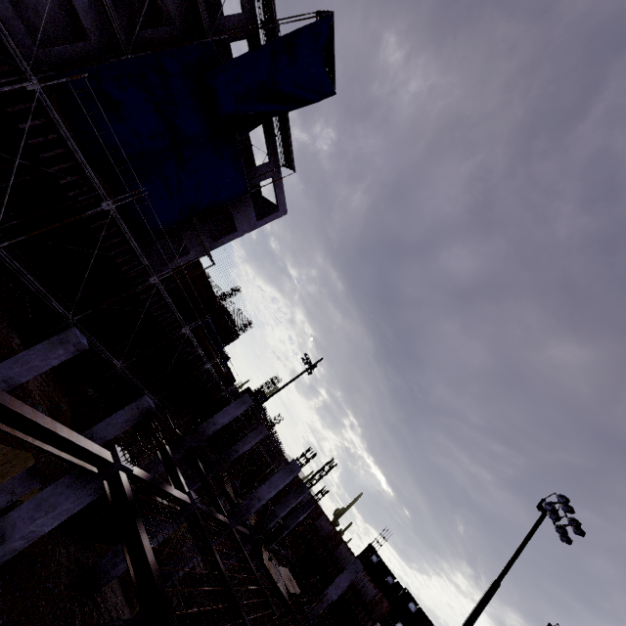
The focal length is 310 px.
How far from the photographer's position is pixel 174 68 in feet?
49.5

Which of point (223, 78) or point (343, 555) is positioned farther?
point (343, 555)

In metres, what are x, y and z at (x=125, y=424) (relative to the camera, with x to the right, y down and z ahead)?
(-8.22, 4.91, 13.73)

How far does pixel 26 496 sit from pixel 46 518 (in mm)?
4580

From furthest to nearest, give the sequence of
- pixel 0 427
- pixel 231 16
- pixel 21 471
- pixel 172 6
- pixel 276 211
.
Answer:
pixel 276 211
pixel 231 16
pixel 172 6
pixel 21 471
pixel 0 427

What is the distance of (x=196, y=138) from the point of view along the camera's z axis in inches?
685

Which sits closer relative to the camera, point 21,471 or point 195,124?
point 21,471

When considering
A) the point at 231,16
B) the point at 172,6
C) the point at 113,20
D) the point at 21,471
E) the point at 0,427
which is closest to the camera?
the point at 0,427

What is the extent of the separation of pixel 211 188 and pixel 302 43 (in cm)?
965

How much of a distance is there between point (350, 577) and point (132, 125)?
26.2m

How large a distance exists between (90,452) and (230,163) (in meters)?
17.5

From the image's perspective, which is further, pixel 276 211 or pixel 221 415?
pixel 276 211

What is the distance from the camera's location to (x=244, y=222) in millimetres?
24500

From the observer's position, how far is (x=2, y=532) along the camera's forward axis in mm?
6691

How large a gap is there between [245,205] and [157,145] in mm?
7902

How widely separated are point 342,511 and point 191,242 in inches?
1973

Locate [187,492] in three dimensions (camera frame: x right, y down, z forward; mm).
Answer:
(-4612, 6586, 11484)

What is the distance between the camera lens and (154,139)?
637 inches

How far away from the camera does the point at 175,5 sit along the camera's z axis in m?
15.2

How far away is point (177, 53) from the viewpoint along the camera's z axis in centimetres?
1481

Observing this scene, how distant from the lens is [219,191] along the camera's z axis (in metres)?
20.0

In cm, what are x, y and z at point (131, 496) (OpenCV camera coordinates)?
(-422, 427, 728)

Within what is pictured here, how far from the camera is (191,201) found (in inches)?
757
